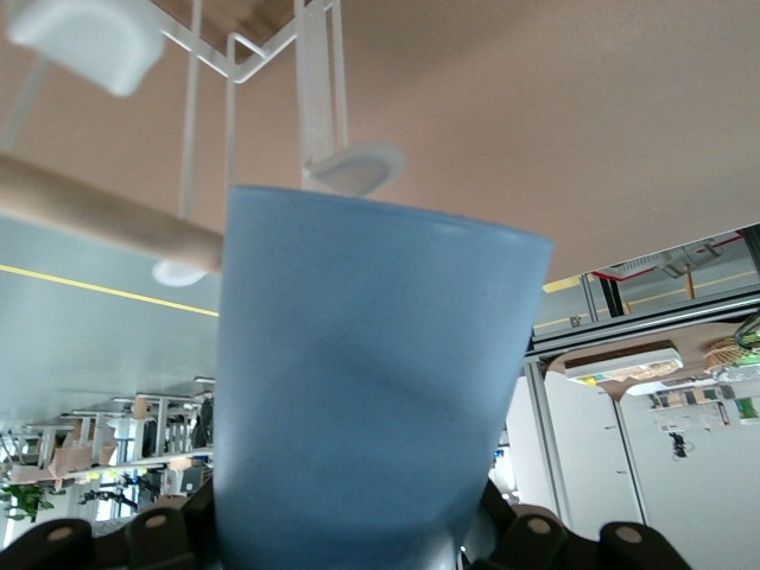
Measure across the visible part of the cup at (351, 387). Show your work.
True size: about 6.7 cm
Endpoints: (217, 375), (509, 403)
Apparent size = sqrt((509 - 217)^2 + (403 - 375)^2) = 293 px
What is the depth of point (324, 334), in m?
0.086
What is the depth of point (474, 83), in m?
0.309
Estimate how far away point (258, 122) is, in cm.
32.6
